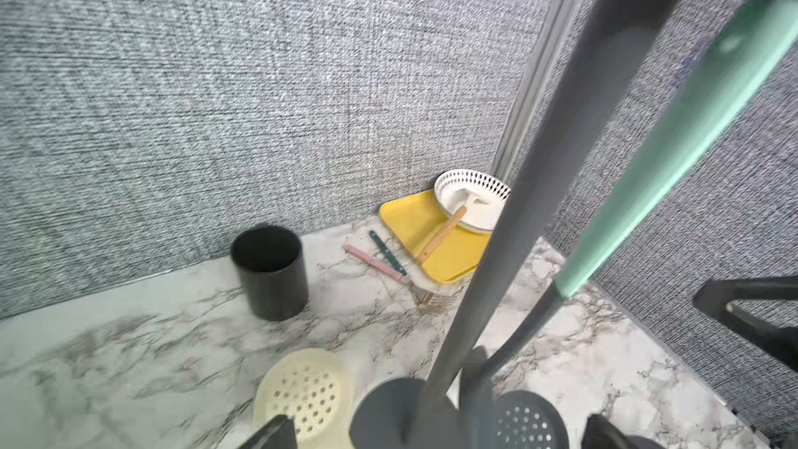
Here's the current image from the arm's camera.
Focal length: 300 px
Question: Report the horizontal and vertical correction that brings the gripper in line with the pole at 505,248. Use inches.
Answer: 1.2 inches to the right / 1.4 inches up

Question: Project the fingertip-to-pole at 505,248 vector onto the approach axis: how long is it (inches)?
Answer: 1.9 inches

